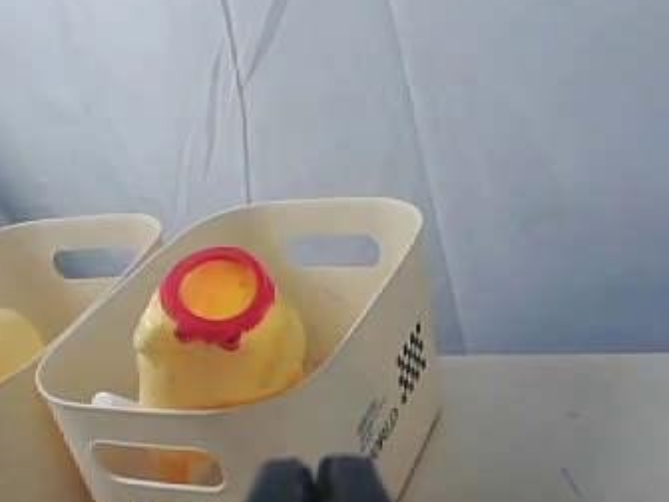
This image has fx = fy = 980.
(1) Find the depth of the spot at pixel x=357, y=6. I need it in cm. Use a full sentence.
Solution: Along the camera's viewing axis, the spot at pixel x=357, y=6 is 75.5cm out.
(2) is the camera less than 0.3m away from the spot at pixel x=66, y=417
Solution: No.
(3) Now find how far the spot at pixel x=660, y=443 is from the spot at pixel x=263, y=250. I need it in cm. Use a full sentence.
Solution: The real-world distance between the spot at pixel x=263, y=250 and the spot at pixel x=660, y=443 is approximately 29.2cm.
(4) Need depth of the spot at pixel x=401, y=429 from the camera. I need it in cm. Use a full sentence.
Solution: From the viewpoint of this photo, the spot at pixel x=401, y=429 is 58.7cm away.
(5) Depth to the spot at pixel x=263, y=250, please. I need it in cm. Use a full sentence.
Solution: From where the picture was taken, the spot at pixel x=263, y=250 is about 70.0cm away.
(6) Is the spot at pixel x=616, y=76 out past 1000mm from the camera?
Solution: No.
